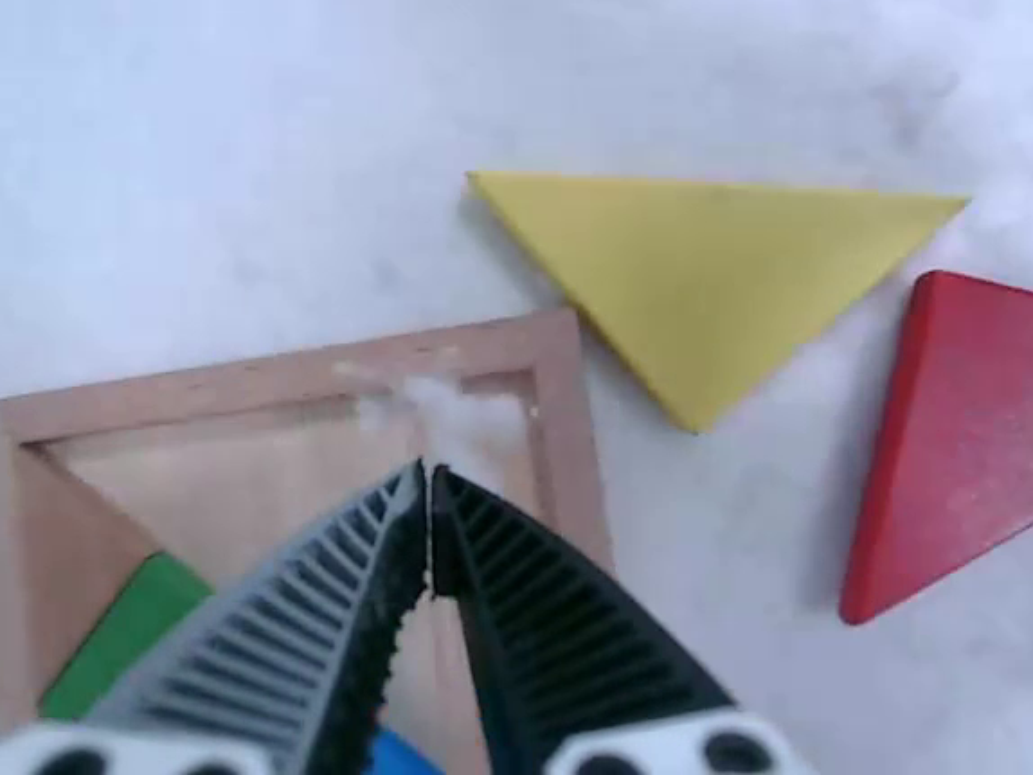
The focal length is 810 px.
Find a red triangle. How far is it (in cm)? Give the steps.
Position in the image: (960, 443)
Edges: (939, 579), (1003, 284)
Size in the image = √((1003 - 939)² + (579 - 284)²) = 302 px
Real size ≈ 5.6 cm
Distance from the camera = focal length · real size / size in the image = 810 · 5.6 / 302 = 15.0 cm
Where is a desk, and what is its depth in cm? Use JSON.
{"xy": [168, 90], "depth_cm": 17.3}
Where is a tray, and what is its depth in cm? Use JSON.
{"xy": [260, 383], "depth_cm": 16.5}
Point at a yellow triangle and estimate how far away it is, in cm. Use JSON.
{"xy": [717, 281], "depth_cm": 15.6}
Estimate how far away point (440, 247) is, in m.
0.17
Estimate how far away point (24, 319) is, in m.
0.17
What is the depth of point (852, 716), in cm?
15.1
